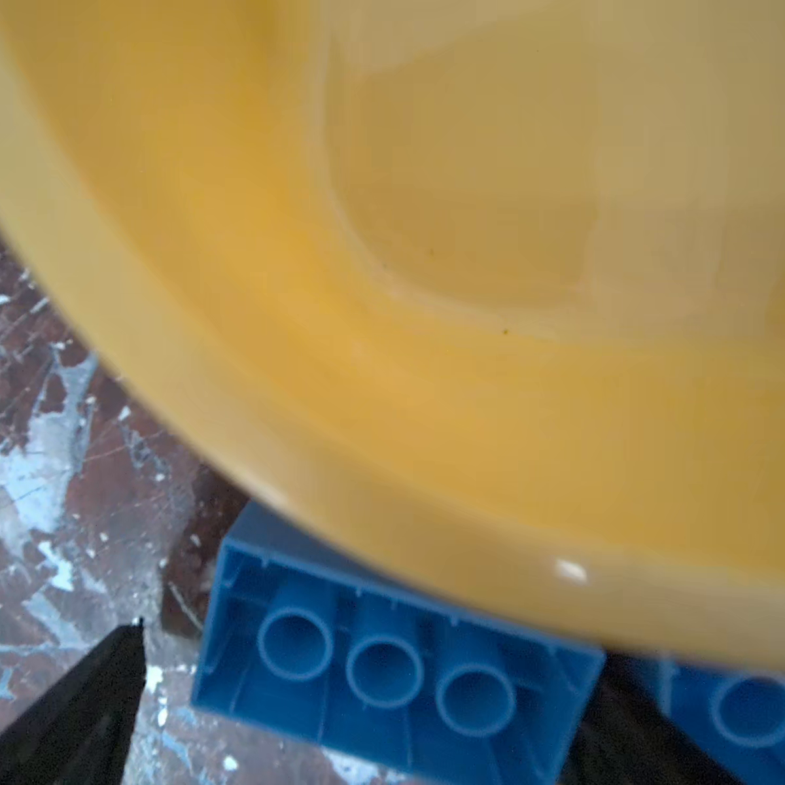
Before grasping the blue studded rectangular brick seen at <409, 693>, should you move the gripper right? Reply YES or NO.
YES
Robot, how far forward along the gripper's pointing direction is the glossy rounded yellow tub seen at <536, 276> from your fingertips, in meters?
The glossy rounded yellow tub seen at <536, 276>: 0.019 m.
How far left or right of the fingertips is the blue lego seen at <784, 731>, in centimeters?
It's 7.2 cm right.
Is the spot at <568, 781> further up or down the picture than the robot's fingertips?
The spot at <568, 781> is further down in the picture.
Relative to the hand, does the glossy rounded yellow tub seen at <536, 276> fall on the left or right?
Hmm, right.
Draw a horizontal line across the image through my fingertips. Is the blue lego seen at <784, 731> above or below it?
The blue lego seen at <784, 731> appears below the fingertips in the image.
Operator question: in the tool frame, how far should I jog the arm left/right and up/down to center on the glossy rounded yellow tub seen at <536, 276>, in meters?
To center the glossy rounded yellow tub seen at <536, 276> on the tool axis, the gripper moves 0.038 m right and 0.069 m up.
